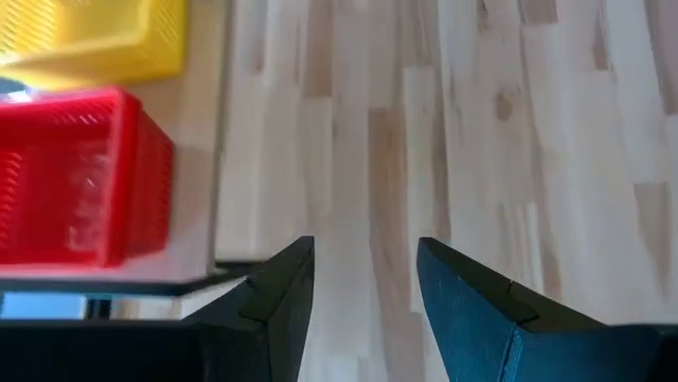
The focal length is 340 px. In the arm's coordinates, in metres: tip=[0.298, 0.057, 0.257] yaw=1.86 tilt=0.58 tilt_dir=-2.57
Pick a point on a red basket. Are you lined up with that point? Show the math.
Red basket: at (73, 174)
Where the gripper would land: (397, 263)
Error right in the picture: about -0.252 m
Error up in the picture: about 0.069 m
Picture right, in the arm's axes = (cos(yaw), sin(yaw)) = (cos(1.86), sin(1.86)) = (-0.285, 0.958)
Picture up, in the arm's axes = (-sin(yaw), cos(yaw)) = (-0.958, -0.285)
Move = error right * picture right + error up * picture up = -0.252 * (-0.285, 0.958) + 0.069 * (-0.958, -0.285) = (0.006, -0.261) m
Goal = tip + move = (0.298, 0.057) + (0.006, -0.261) = (0.304, -0.204) m
Distance to move = sqrt(0.006^2 + (-0.261)^2) = 0.261 m
Lined up (within 0.02 m)? 0.261 >= 0.02, so no
